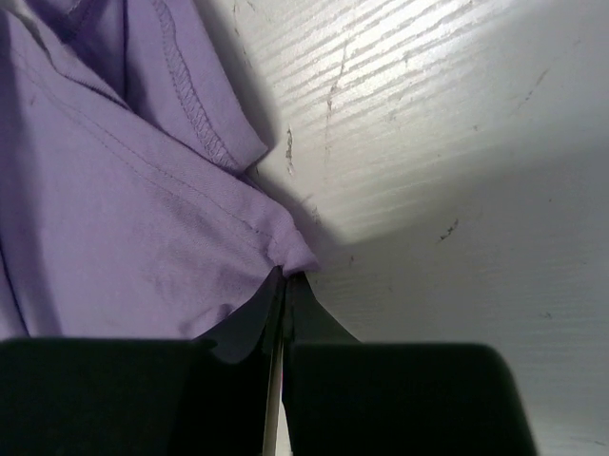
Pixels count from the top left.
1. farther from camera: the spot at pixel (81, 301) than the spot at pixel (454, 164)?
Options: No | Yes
Yes
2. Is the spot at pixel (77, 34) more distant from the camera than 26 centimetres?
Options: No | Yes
No
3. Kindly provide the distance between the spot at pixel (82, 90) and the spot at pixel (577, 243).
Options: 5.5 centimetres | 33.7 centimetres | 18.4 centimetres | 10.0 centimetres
18.4 centimetres
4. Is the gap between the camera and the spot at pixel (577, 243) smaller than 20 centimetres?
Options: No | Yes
Yes
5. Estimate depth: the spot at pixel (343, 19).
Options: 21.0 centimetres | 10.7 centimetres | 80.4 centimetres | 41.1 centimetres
10.7 centimetres
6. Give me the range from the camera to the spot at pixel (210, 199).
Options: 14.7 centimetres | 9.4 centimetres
14.7 centimetres
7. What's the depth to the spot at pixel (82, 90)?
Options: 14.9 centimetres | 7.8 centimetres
14.9 centimetres
